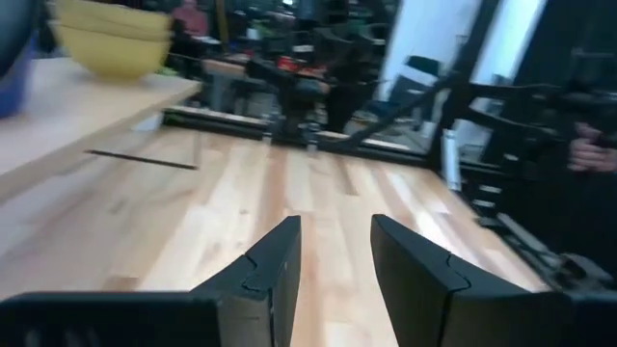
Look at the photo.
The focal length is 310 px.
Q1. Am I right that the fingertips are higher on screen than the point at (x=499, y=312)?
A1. Yes.

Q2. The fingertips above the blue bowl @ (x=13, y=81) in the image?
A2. No.

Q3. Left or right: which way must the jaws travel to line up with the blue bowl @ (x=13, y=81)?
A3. Left!

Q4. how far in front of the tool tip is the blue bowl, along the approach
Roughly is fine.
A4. 13 cm forward.

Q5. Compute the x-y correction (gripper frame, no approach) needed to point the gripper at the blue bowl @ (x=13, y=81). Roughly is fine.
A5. 22 cm left / 4 cm up.

